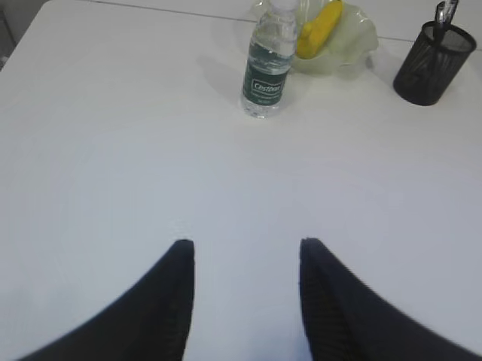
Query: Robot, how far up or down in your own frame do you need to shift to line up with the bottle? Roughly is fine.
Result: 57 millimeters up.
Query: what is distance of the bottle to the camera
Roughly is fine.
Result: About 446 millimeters.
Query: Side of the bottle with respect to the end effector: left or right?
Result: Right.
